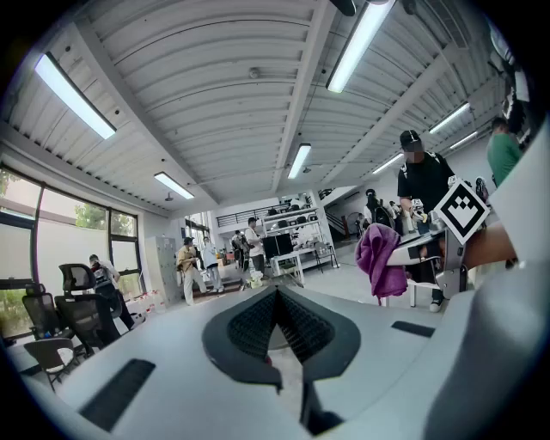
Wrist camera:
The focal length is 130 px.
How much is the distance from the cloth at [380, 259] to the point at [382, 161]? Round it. Roughly 557 centimetres in a straight line.
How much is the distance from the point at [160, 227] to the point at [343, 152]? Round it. Roughly 597 centimetres in a straight line.
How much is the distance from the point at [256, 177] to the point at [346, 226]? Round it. Roughly 428 centimetres in a straight line.
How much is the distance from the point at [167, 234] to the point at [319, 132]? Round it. Roughly 534 centimetres in a straight line.
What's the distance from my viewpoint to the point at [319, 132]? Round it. 219 centimetres, roughly.
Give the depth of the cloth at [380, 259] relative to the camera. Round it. 18 centimetres, roughly.
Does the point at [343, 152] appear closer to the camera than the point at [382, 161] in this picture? Yep
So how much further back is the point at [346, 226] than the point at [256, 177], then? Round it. It's 174 centimetres farther away.
